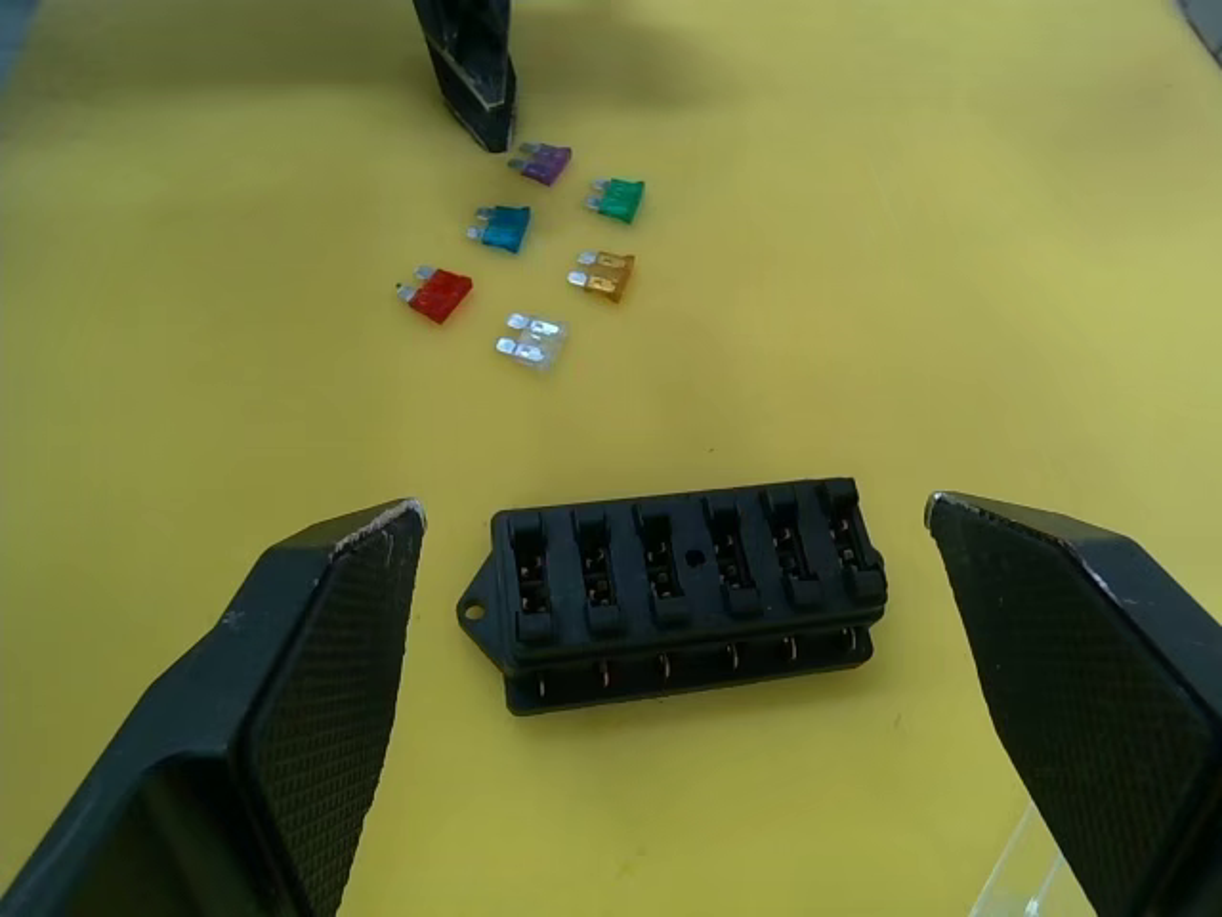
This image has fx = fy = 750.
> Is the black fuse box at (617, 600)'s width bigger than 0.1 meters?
No
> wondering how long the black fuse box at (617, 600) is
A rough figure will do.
0.10 meters
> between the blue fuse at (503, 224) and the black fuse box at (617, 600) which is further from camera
The blue fuse
